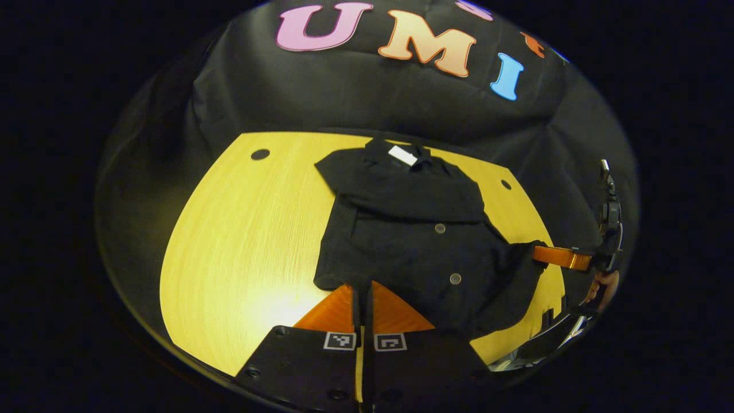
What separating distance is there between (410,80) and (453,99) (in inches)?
7.35

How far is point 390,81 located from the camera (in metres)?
0.472

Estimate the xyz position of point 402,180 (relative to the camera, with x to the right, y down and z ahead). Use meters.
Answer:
(0.078, -0.070, 0.389)

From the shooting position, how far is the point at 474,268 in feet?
0.899

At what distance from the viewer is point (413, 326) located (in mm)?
76

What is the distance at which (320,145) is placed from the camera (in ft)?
1.558

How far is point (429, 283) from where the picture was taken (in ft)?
0.819

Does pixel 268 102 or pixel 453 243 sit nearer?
pixel 453 243

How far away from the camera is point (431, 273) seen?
0.261 metres

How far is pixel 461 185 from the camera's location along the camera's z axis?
1.357 ft

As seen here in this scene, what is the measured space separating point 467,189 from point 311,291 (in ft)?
1.395

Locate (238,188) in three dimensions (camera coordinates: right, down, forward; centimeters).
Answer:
(-27.8, -4.9, 31.9)

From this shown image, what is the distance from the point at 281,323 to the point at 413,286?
203 mm

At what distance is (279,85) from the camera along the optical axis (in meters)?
0.436

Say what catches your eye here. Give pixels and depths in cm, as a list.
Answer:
- black button-up shirt (401, 246): 28.9 cm
- yellow table (241, 229): 26.0 cm

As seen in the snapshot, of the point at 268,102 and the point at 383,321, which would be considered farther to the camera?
the point at 268,102

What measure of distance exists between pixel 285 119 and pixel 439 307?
0.764m
